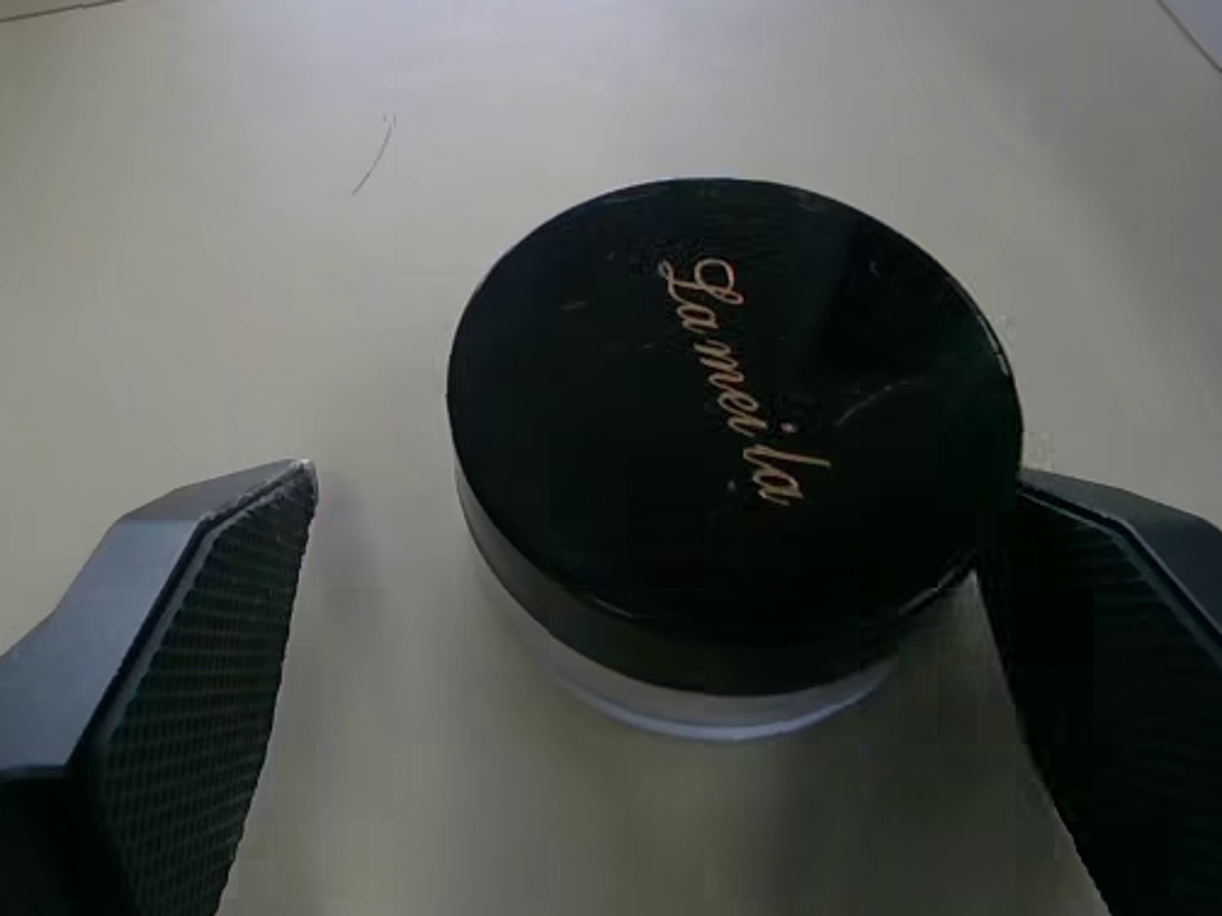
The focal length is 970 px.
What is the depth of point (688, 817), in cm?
9.0
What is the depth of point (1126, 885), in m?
0.069
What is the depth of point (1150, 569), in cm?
6.9
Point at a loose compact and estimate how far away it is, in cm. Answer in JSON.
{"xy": [732, 433], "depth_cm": 7.9}
